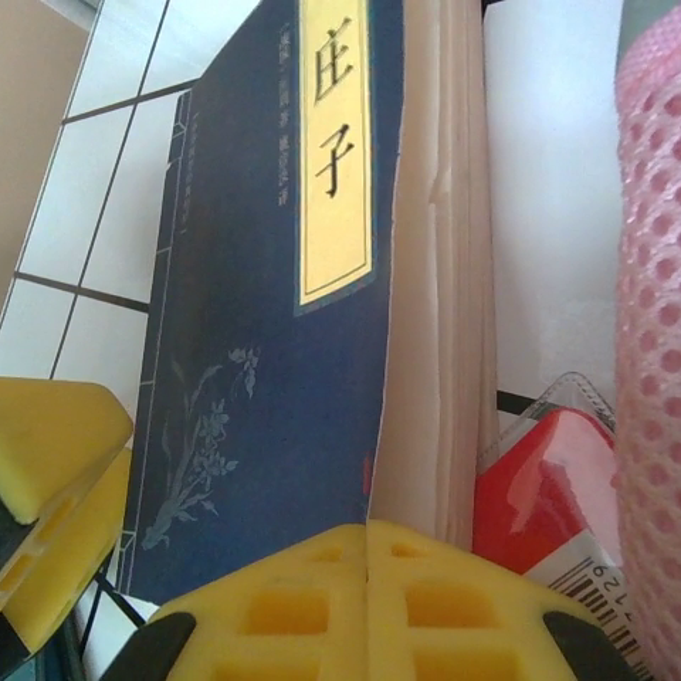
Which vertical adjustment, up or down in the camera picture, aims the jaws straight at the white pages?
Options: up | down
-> up
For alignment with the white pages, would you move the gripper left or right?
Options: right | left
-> right
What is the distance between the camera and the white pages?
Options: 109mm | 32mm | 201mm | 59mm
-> 109mm
